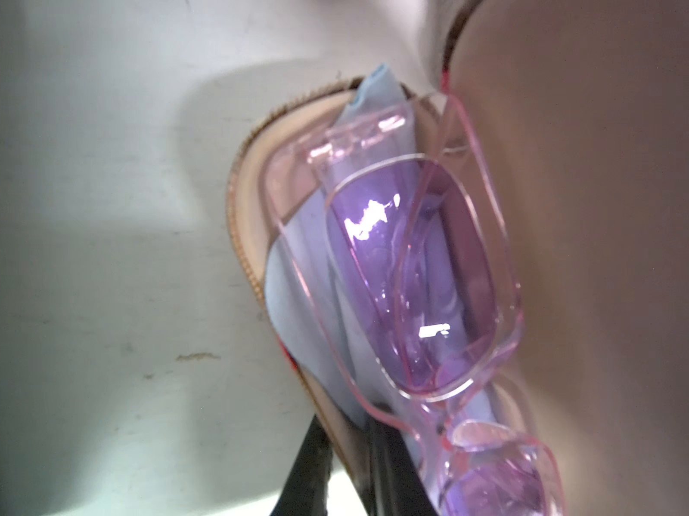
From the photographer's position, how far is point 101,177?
0.071 meters

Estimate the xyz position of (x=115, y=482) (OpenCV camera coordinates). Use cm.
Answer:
(-6.5, 6.0, 8.6)

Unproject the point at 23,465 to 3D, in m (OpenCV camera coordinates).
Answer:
(-0.083, 0.051, 0.079)

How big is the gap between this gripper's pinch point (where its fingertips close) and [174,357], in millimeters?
58

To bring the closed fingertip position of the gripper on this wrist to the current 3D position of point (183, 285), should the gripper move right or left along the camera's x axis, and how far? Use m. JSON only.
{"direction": "left", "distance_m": 0.047}

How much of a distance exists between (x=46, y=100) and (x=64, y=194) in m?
0.019

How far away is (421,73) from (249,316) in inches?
3.22

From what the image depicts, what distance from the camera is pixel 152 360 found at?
0.269 ft

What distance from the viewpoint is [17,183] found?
0.068m

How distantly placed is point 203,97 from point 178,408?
8.0cm

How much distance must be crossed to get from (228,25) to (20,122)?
5.0 cm

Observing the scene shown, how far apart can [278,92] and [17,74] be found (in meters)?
0.055

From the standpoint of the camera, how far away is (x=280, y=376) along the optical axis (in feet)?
0.301

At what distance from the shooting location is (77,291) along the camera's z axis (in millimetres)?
75

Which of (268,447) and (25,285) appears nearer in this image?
(25,285)

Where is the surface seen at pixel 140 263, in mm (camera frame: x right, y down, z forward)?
(-52, 1, 77)

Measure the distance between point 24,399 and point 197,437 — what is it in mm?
42

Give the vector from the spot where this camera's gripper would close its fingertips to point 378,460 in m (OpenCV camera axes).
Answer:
(0.005, -0.001, -0.022)

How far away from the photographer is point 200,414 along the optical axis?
88mm

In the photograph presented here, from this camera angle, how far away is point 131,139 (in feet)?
0.234

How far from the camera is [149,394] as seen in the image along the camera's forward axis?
83 millimetres

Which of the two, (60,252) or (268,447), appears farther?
(268,447)

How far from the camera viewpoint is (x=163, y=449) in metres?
0.087

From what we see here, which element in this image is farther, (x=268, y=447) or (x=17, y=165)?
(x=268, y=447)
